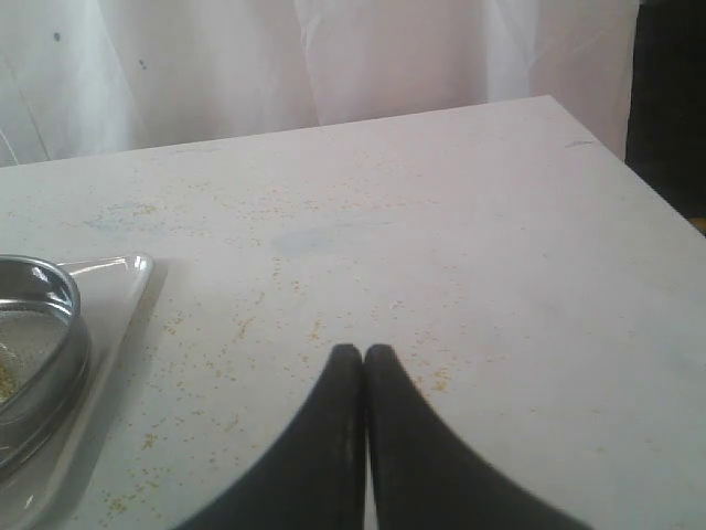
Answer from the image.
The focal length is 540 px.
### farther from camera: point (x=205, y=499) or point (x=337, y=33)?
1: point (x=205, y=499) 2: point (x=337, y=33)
2

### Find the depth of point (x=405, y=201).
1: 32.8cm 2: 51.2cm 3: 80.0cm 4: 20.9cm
2

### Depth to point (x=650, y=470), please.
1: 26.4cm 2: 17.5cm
1

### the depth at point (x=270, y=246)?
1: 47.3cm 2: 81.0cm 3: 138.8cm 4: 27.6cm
1

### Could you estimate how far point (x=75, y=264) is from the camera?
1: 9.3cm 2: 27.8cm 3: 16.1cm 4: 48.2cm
4

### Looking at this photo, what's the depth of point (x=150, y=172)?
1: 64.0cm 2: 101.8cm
1

